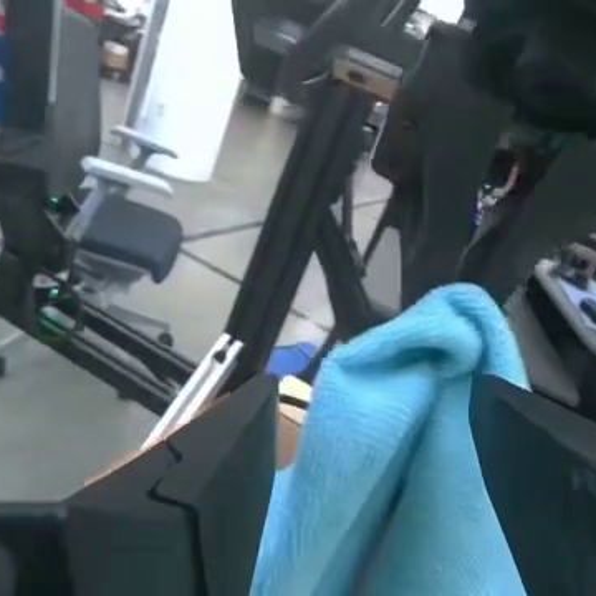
Q: How deep is the teal blue microfiber towel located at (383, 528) relative to the fingertips, in the gripper's pointing direction in cm? Number only.
A: 1.3
Q: My fingers vs the teal blue microfiber towel: how far apart, left to right in cm? Number only. Positive means right.
A: 0.4
